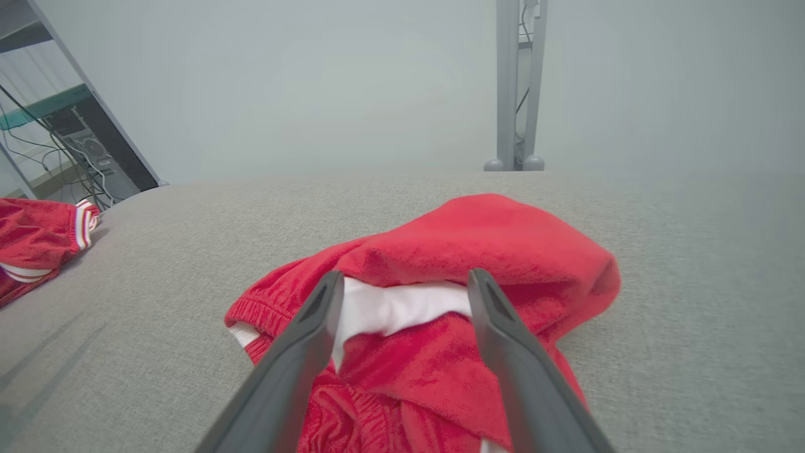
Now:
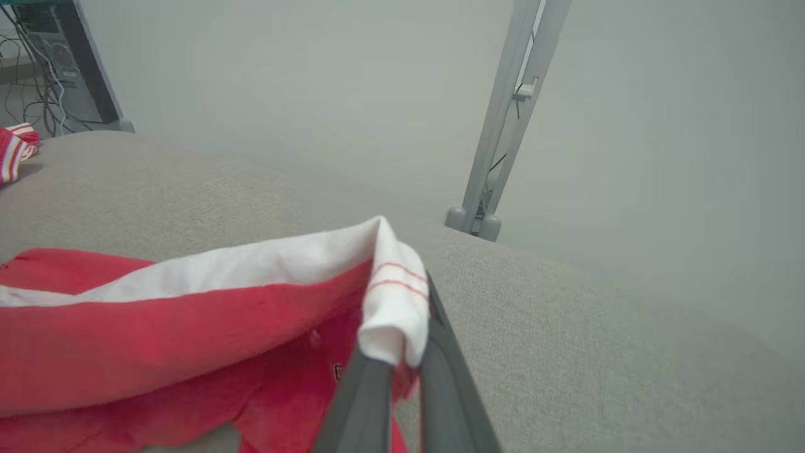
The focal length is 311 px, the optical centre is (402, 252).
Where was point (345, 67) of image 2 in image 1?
[344, 59]
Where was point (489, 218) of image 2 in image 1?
[529, 159]
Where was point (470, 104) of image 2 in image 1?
[477, 49]
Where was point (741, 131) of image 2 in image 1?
out of view
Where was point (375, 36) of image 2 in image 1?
[364, 17]
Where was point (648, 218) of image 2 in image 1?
[705, 105]
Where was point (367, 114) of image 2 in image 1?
[377, 99]
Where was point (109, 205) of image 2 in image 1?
[176, 240]
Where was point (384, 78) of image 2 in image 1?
[384, 56]
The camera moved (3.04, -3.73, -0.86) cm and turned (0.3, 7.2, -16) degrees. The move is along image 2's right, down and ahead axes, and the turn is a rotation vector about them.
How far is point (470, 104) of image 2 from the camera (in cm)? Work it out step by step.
In image 1: (477, 49)
Lens distortion: small
Without the rotation = (477, 49) rotated by (-0.3, -7.2, 16) degrees = (487, 80)
Disparity in y = 80 - 104 = -24 px
Pixels from centre = 80 - 252 = -172 px
Depth = (focal length · move down - pixels from centre · move ahead) / disparity = (311 · (-3.73) - (-172) · (-0.86)) / (-24) = (-1160.03 - 147.92) / (-24) = -1307.95 / (-24) = 54.5 cm
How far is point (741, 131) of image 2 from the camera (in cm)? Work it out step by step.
In image 1: out of view, so can't triangulate
Depth ≈ 41.9 cm
